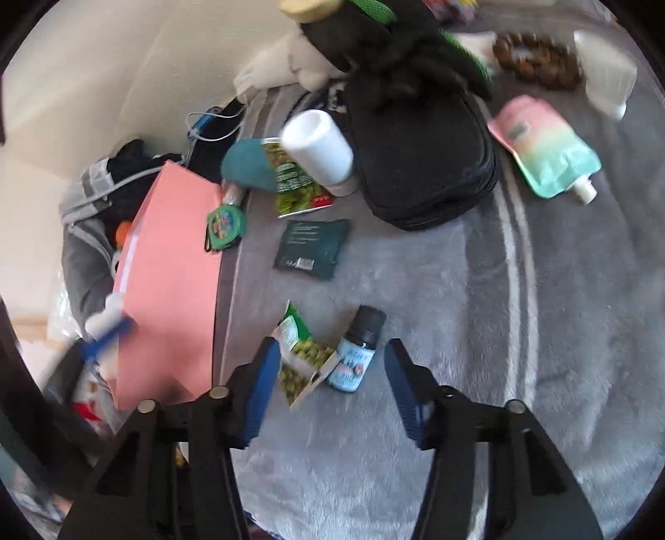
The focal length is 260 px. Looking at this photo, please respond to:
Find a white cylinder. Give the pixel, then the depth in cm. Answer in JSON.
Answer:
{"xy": [320, 145], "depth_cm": 16.6}

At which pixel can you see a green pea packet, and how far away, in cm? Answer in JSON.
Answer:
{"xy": [303, 357], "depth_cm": 18.2}

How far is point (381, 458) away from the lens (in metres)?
0.134

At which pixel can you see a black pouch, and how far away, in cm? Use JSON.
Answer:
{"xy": [420, 158], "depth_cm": 14.6}

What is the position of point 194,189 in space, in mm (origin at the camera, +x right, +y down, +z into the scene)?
(-200, -126, 327)

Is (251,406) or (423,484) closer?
(251,406)

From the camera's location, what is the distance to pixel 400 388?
9.1 cm

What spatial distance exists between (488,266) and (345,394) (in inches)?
4.99

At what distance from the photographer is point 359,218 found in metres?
0.202

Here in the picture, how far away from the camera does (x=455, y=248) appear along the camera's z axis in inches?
5.71

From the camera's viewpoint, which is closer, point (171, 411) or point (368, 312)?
point (171, 411)

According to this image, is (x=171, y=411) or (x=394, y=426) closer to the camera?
(x=171, y=411)

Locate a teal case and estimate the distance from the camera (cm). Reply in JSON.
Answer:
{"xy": [245, 165], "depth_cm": 27.5}

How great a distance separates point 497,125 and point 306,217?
19.0cm

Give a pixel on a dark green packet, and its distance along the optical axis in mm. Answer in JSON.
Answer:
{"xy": [312, 249], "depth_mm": 224}

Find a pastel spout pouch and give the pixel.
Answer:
(545,150)

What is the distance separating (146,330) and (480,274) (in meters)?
0.325

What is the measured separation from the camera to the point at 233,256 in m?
0.322

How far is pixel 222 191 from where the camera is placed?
0.369 m

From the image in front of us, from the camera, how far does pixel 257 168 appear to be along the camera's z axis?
26.1 centimetres

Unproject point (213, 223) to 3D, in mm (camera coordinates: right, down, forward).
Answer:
(-159, -71, 323)

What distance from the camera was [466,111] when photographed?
0.126 metres

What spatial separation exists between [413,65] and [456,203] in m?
0.126
